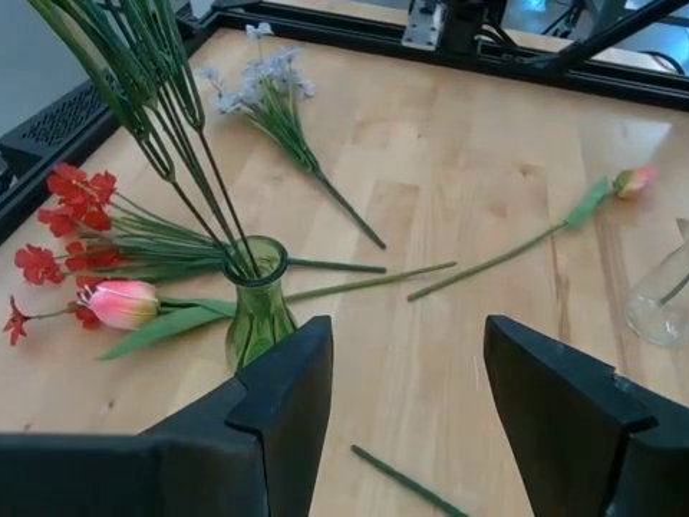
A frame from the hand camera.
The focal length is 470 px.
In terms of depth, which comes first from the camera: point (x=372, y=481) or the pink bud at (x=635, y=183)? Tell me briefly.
Point (x=372, y=481) is closest.

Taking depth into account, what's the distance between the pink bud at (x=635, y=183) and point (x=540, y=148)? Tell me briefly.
4.7 inches

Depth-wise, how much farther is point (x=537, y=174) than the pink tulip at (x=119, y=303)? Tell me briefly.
Roughly 7.5 inches farther from the camera.

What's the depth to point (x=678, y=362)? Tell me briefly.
It's 14.7 inches away.

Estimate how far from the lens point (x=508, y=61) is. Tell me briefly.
That's 26.6 inches.

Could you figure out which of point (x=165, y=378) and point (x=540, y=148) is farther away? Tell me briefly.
Point (x=540, y=148) lies farther out.

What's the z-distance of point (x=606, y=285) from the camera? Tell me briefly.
That's 16.8 inches.

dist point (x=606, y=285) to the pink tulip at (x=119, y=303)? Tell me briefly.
Best guess: 16.5 inches.

